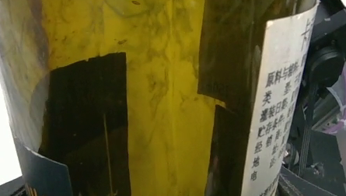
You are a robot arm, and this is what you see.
**The bottle @ (154, 82) and the spot at (22, 184): which is further from the camera?**
the spot at (22, 184)

**The spot at (177, 109) is how far from the camera, in centimeters?**
approximately 6.3 cm

**Which sits in front relative to the camera, the spot at (199, 11) or the spot at (311, 194)?**
the spot at (199, 11)

**Tell me the distance from the viewpoint to the spot at (196, 68). I need it in centimeters.**
approximately 6.1 cm

**Tell me the distance from the viewpoint to the spot at (221, 145). I need it in centimeters.**
approximately 6.6 cm

**What's the distance from my viewpoint to the spot at (167, 171), in centimeters?**
approximately 6.7 cm

